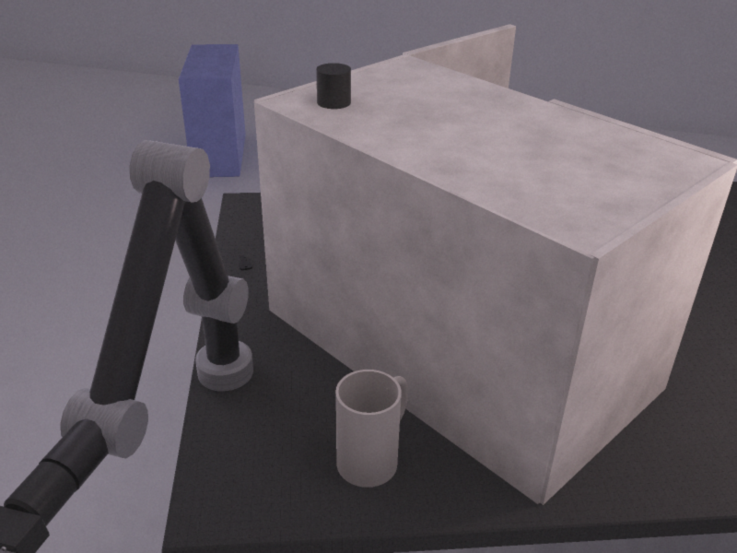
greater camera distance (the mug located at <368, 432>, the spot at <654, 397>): the spot at <654, 397>
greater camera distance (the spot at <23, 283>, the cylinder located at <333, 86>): the spot at <23, 283>
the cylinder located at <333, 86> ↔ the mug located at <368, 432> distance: 41.2 centimetres
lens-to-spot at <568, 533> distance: 81.3 centimetres
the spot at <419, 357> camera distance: 88.6 centimetres
